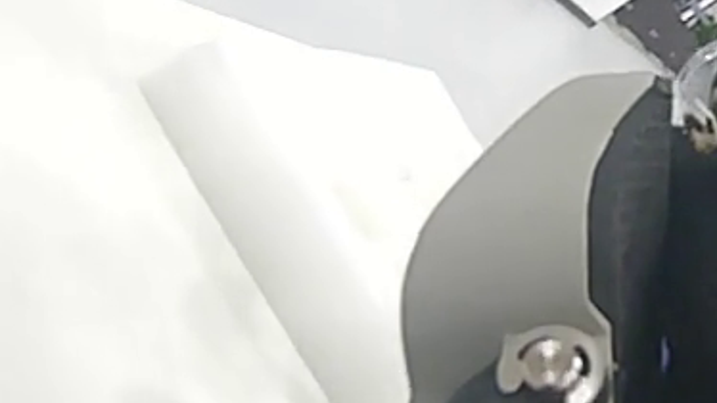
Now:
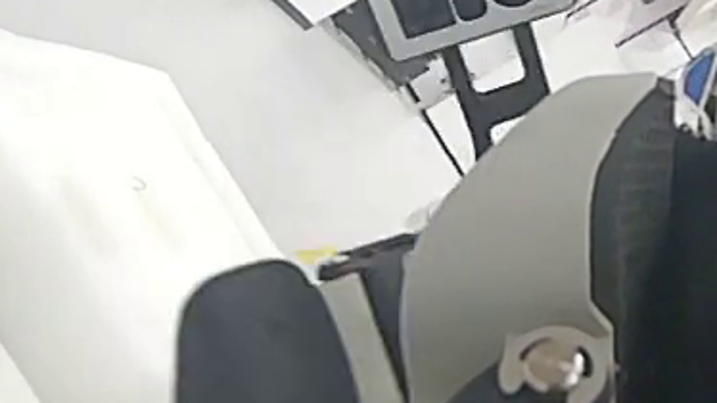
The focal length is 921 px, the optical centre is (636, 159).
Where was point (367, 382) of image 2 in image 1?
hidden
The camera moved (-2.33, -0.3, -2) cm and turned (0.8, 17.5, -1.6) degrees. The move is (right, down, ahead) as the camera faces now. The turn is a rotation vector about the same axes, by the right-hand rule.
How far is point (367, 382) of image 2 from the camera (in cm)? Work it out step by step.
Same point in image 1: hidden, so can't triangulate
Estimated depth ≈ 22.4 cm
